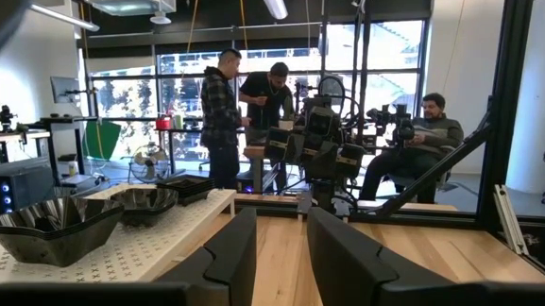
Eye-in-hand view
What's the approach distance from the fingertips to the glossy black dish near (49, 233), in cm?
10.9 centimeters.

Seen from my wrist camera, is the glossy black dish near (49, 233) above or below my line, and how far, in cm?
Down 7.2 centimeters.

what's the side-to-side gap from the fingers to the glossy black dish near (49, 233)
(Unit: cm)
Left 17.2 centimeters.

